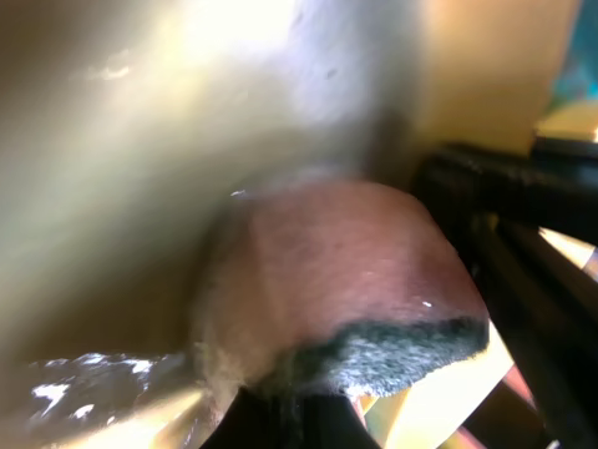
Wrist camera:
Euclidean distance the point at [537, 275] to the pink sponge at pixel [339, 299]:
4 cm.
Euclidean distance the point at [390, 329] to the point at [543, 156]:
4 cm.
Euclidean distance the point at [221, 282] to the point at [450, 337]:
4 cm.
